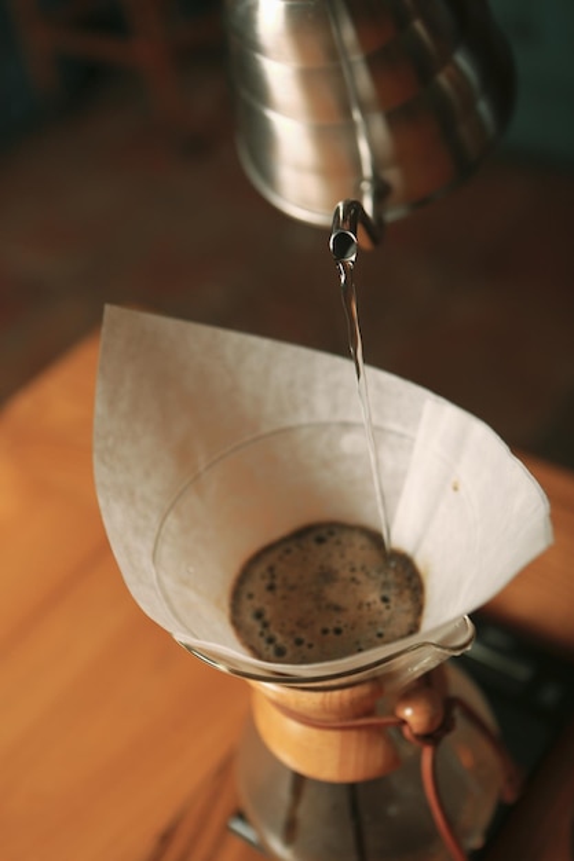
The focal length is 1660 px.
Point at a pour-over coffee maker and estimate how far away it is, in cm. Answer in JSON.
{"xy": [277, 477], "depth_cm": 67.8}
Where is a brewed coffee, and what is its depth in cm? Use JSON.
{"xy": [325, 594], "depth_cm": 64.4}
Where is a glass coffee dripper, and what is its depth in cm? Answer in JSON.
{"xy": [343, 711], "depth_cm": 60.6}
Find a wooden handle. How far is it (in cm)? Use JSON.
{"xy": [320, 739], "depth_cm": 63.1}
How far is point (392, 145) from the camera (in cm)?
66.6
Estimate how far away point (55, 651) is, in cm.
79.6
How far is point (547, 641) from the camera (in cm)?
76.4
